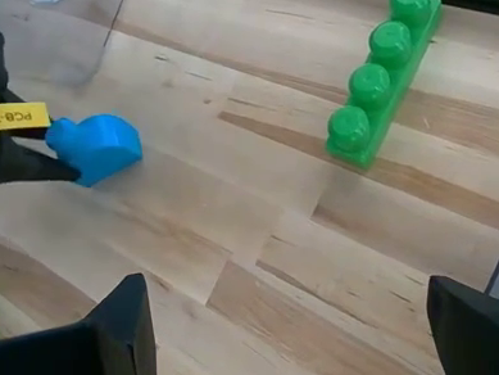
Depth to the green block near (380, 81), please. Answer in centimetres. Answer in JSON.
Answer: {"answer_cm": 26.5}
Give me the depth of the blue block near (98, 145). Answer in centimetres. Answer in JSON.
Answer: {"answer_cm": 32.6}
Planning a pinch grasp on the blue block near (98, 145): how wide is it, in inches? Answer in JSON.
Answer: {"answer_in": 2.3}
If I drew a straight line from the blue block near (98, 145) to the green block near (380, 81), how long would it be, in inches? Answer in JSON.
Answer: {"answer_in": 8.7}
